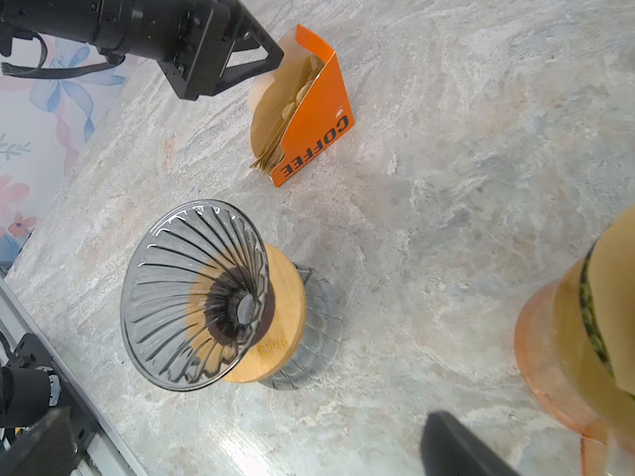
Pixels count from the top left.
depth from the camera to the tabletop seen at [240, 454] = 35.2cm.
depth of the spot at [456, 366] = 32.8cm.
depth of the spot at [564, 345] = 22.2cm.
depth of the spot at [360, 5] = 48.6cm.
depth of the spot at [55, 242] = 53.5cm.
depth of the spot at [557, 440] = 29.7cm.
